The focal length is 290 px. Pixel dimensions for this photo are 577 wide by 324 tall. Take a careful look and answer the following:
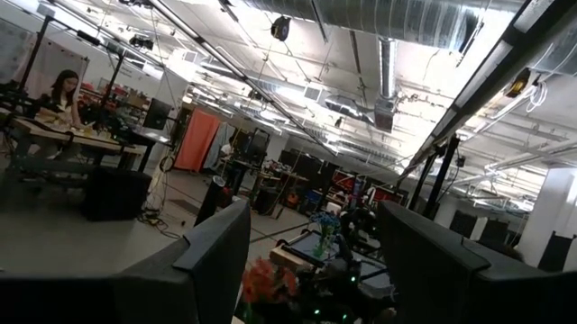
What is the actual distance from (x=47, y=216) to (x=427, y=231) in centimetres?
369.1

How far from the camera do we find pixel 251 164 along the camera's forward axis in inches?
228.33

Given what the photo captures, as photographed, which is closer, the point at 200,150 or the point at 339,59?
the point at 339,59

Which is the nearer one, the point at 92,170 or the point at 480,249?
the point at 480,249

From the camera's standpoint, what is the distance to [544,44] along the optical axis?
1334 mm

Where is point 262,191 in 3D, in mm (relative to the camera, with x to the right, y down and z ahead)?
(-555, 543, 5923)

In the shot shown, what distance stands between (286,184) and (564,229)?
420.7 centimetres

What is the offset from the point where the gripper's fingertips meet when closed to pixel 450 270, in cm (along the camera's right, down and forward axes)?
(2.5, 0.4, -4.6)

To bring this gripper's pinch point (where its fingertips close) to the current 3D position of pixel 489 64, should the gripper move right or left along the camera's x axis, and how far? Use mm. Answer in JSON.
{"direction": "right", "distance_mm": 1167}

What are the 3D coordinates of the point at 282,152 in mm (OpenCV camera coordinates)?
(-156, -243, 5997)

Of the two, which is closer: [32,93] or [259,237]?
[32,93]

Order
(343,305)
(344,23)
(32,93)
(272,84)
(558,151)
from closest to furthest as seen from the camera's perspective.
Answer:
(343,305) → (344,23) → (32,93) → (558,151) → (272,84)

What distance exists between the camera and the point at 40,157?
2772 millimetres

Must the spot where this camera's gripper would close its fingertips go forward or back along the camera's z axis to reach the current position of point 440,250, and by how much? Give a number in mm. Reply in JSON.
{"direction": "back", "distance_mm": 42}

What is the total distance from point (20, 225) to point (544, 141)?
6.074 metres

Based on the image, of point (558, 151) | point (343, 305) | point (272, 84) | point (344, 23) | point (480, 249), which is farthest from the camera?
point (272, 84)

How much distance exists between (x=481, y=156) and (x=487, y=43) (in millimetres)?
3757

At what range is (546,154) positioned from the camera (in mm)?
3890

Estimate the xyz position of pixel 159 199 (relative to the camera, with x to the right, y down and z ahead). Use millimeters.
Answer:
(-1922, 513, 4267)

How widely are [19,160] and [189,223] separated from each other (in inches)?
81.40

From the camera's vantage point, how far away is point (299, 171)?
591.3cm

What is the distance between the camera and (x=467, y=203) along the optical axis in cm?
515.0

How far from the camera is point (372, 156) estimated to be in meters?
5.743

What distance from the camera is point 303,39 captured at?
385.9 centimetres

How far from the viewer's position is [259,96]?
579.1 centimetres

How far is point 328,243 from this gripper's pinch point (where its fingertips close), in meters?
2.074

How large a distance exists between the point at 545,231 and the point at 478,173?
1.488 metres
